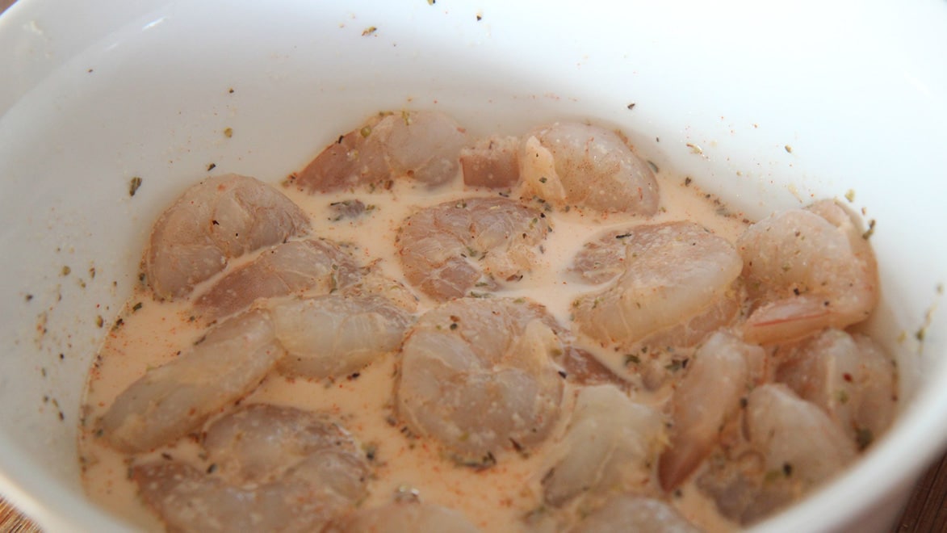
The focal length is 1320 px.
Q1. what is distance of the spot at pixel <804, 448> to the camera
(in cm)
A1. 25.4 centimetres

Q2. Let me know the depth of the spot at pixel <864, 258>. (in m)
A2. 0.290 metres

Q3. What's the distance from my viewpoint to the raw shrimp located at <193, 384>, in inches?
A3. 11.4 inches

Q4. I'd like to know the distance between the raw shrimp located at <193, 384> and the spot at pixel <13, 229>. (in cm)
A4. 5.2 centimetres

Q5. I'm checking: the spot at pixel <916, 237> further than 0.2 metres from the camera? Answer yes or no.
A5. Yes

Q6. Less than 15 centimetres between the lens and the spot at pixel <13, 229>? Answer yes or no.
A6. No

